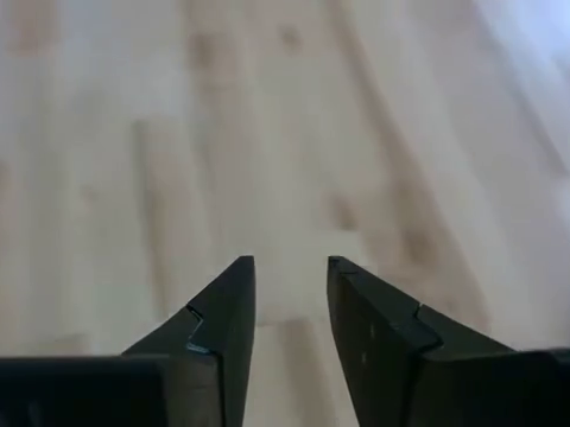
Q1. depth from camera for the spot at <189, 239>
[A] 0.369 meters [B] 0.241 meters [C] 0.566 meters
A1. [B] 0.241 meters

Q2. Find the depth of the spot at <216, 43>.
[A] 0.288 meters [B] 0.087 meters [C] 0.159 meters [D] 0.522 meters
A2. [A] 0.288 meters

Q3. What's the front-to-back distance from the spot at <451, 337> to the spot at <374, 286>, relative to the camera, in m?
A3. 0.022 meters

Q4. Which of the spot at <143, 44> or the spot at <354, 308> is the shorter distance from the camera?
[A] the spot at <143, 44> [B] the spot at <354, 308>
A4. [B] the spot at <354, 308>

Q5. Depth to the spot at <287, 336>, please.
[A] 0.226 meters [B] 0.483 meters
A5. [A] 0.226 meters

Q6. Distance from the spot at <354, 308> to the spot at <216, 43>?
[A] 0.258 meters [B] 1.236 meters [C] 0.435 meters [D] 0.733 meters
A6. [A] 0.258 meters

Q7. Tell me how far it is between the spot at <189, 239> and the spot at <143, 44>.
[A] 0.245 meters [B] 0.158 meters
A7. [B] 0.158 meters

